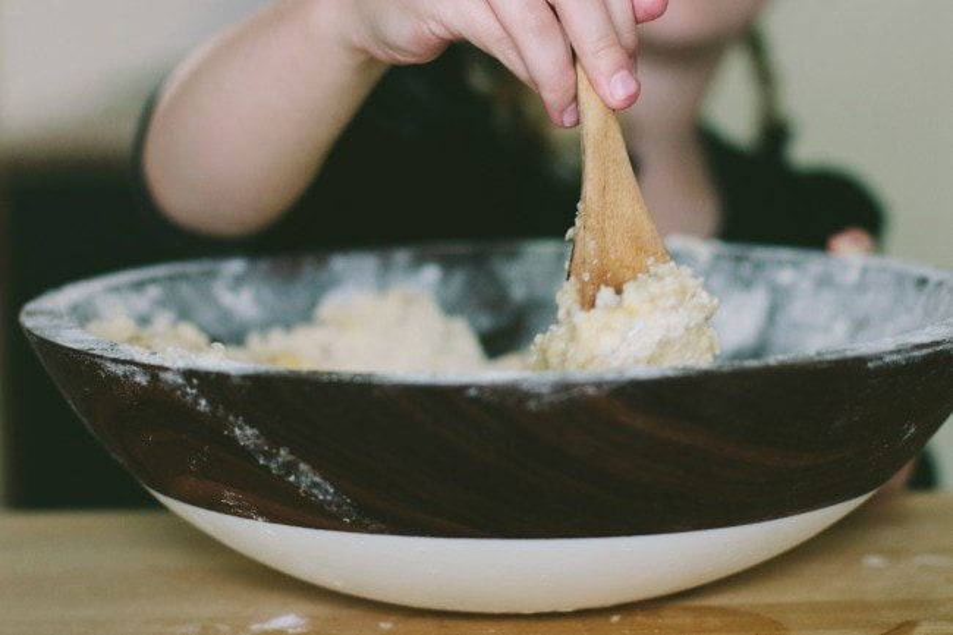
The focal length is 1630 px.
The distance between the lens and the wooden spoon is 61.7 centimetres.
